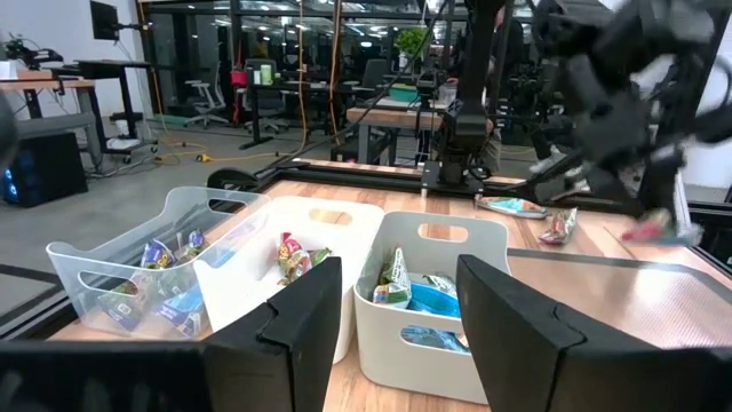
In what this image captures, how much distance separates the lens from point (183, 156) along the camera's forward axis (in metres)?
3.646

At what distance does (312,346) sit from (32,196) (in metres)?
3.310

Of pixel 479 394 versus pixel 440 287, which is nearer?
pixel 479 394

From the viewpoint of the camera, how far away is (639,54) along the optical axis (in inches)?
13.16

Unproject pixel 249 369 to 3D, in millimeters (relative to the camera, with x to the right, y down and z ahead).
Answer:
(-14, 19, 44)

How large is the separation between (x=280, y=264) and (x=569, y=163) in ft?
1.121

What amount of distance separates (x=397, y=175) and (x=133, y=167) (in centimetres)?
343.6

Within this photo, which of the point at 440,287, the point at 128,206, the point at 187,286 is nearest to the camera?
the point at 187,286

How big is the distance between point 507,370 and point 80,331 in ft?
1.289

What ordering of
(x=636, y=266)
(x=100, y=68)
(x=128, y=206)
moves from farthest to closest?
1. (x=100, y=68)
2. (x=128, y=206)
3. (x=636, y=266)

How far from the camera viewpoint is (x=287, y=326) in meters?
0.065

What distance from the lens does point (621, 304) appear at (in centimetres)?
41.2

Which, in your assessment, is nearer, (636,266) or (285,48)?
(636,266)

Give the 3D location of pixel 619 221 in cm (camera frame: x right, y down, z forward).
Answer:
(43.9, 2.0, 64.3)

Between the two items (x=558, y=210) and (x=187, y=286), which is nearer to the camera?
(x=187, y=286)

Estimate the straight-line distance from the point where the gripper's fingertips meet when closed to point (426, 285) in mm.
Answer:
273

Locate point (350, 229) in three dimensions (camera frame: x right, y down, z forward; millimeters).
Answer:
(-22, 24, 455)

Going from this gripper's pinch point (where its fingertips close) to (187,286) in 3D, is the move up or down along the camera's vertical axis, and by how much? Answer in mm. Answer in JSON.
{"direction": "down", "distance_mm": 45}

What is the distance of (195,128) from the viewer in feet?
14.235

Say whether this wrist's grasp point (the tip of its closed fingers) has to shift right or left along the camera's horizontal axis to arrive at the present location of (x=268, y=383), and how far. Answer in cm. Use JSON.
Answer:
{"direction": "left", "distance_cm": 2.4}

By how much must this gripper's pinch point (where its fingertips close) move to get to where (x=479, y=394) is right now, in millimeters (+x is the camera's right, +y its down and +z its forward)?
(70, 114, 158)

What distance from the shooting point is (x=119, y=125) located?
3549 millimetres

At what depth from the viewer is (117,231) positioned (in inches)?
87.13

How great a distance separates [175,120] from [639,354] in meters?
4.774

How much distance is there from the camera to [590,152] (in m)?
0.359

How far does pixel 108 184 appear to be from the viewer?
2.958 metres

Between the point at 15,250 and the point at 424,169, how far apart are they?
235.8 centimetres
